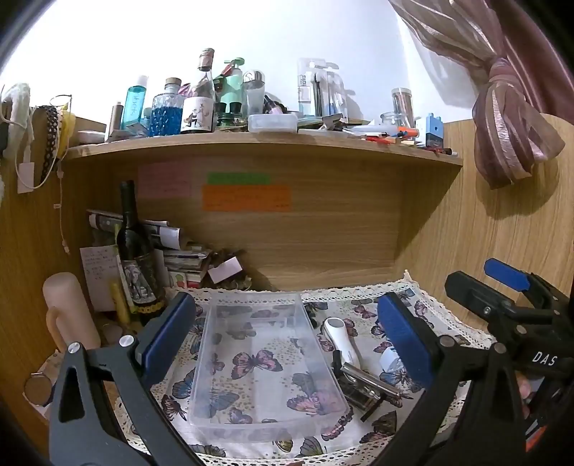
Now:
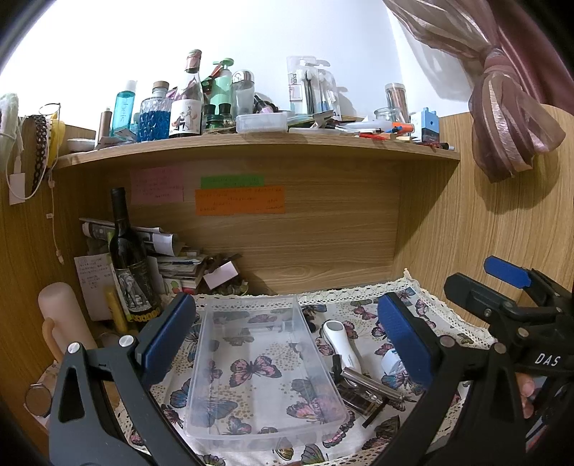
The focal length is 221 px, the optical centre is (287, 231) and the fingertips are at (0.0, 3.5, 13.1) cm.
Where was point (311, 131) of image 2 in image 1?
[320, 133]
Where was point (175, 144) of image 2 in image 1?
[185, 140]
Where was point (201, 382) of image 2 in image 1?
[203, 374]
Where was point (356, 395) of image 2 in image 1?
[354, 390]
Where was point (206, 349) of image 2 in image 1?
[209, 342]
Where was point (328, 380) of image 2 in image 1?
[328, 375]
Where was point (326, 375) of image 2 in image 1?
[326, 370]
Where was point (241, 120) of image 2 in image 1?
[253, 119]
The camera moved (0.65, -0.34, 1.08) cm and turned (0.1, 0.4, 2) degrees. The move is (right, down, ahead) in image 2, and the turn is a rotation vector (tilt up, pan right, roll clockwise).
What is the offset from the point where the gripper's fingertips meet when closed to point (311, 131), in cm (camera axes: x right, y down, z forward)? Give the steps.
In image 1: (320, 133)
Lens distortion: small
Without the rotation = (320, 133) rotated by (-0.1, -0.4, -2) degrees = (315, 132)
Parallax in x = 315 - 311 = 4 px, too small to triangulate
Depth by eye: about 27.4 cm
Right of the camera: about 3.3 cm
Down from the camera: about -13.5 cm
Offset = (right, down, depth) - fingertips = (3.3, -13.5, 27.4) - (0.0, 3.5, 13.1) = (3.3, -17.0, 14.3) cm
Between the fingers? no
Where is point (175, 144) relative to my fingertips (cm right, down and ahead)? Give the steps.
In image 1: (185, 140)
Lens distortion: too large to triangulate
Depth by eye: about 24.6 cm
Right of the camera: about -14.7 cm
Down from the camera: about -11.4 cm
Offset = (right, down, depth) - fingertips = (-14.7, -11.4, 24.6) - (0.0, 3.5, 13.1) = (-14.7, -14.9, 11.5) cm
Between the fingers? no
